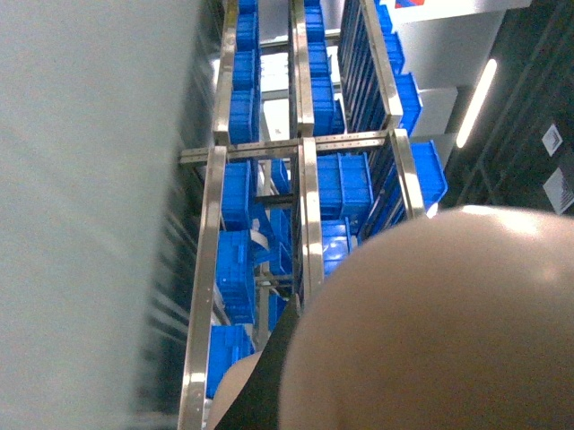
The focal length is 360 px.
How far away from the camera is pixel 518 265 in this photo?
0.200 feet

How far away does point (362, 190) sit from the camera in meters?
2.026

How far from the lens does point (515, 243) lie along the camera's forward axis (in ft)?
0.211

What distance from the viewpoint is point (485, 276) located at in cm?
6.1

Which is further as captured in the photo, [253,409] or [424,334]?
[253,409]

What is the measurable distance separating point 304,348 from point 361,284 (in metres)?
0.018

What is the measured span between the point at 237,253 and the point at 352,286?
195.6 centimetres

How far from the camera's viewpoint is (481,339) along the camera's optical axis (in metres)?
0.056

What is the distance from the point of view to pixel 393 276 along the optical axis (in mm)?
67

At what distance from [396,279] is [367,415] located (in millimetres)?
23

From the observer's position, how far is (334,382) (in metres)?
0.065

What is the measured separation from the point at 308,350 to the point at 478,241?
1.53 inches

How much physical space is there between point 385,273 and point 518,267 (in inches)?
0.88

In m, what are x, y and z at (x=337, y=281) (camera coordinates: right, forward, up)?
(0.009, 0.077, -0.012)

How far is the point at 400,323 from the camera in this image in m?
0.061

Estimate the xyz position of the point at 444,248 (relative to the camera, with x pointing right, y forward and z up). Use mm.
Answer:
(28, 67, -5)

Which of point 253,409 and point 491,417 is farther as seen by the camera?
point 253,409

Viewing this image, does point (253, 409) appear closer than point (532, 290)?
No

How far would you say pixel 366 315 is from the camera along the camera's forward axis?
65 mm

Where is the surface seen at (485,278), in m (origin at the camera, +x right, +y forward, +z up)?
(0.032, 0.060, -0.009)
